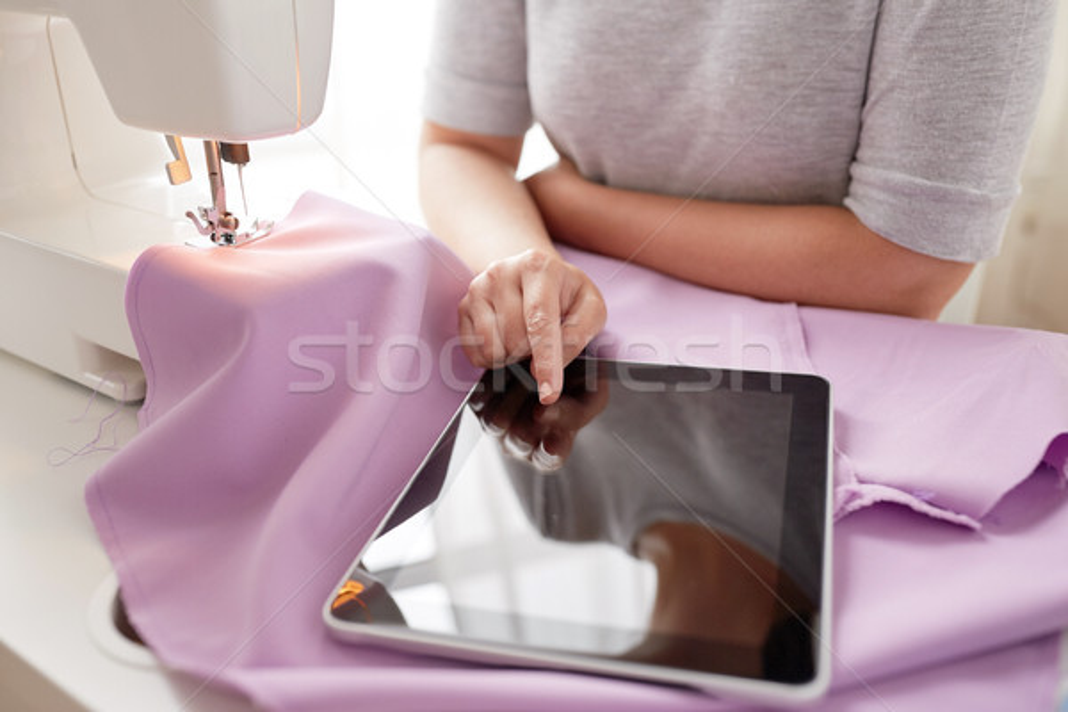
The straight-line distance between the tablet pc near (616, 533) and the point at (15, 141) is 20.7 inches.
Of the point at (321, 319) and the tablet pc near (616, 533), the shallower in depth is the tablet pc near (616, 533).
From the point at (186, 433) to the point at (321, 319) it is 4.1 inches.
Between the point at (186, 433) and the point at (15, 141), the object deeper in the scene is the point at (15, 141).
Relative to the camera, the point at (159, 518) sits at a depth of 28.0 inches.
